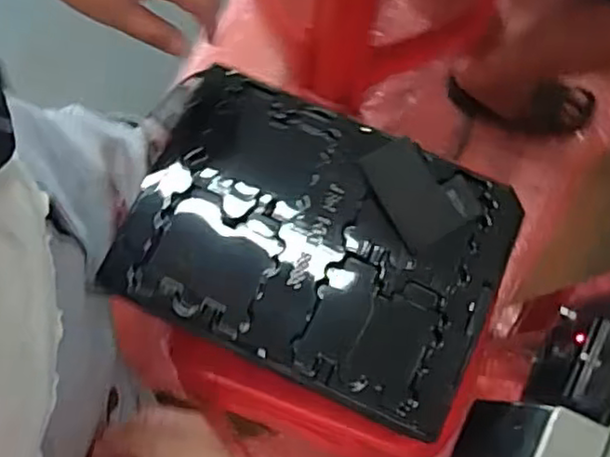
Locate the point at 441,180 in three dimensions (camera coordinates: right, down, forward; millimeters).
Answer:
(113, -40, 544)

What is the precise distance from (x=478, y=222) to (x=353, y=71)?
652 millimetres

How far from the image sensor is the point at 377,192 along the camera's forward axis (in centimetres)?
54.2

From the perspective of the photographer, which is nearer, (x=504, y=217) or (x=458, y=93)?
(x=504, y=217)

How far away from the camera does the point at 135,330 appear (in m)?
1.051

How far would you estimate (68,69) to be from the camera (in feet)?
3.485

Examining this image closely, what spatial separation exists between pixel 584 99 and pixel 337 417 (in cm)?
85.8

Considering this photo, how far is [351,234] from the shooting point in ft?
1.772

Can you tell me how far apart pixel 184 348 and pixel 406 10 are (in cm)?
86.5

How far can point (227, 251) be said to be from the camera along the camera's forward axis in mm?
538

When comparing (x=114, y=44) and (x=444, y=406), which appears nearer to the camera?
(x=444, y=406)

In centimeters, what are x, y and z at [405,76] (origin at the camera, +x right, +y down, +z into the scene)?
(19.4, -29.3, 126.4)

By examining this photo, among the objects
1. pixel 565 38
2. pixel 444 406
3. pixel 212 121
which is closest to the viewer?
pixel 444 406

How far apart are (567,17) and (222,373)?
2.336 ft

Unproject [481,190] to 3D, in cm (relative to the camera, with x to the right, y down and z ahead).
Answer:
(14.6, -3.1, 54.6)

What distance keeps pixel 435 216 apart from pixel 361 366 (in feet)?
0.448

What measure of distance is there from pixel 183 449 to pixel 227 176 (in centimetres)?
23.2

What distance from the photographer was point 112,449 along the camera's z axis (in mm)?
437

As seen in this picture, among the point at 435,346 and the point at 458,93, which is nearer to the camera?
the point at 435,346

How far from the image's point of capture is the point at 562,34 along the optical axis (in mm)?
980

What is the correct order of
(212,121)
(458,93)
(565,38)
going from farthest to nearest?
(458,93), (565,38), (212,121)

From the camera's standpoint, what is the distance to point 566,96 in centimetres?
117.2

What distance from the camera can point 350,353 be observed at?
51.9cm
